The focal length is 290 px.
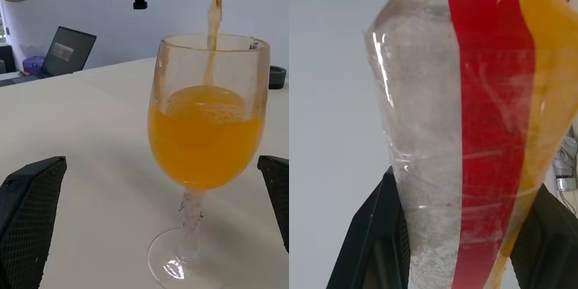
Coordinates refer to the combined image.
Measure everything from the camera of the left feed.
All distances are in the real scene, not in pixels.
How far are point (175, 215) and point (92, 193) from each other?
9.1 centimetres

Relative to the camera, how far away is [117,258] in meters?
0.23

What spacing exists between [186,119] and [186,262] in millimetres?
126

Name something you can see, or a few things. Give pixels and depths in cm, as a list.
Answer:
- drink (206, 138): 16.7 cm

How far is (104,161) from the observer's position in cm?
36.0

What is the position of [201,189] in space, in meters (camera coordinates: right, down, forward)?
(0.041, 0.032, 0.208)

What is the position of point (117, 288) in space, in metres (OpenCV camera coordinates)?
(-0.019, 0.105, 0.209)

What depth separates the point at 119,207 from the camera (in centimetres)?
28.6

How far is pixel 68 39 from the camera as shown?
43.54 inches

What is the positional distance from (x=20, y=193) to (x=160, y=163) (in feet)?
0.46

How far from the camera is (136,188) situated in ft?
1.03

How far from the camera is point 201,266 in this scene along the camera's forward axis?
22.7cm

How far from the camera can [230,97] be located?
162 millimetres

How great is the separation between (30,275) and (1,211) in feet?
0.06

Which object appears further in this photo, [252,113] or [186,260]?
[186,260]

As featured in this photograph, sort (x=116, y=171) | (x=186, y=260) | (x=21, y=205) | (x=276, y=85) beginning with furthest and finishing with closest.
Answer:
(x=276, y=85), (x=116, y=171), (x=186, y=260), (x=21, y=205)

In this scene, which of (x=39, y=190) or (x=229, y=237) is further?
(x=229, y=237)

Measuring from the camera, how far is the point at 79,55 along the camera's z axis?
101.5cm
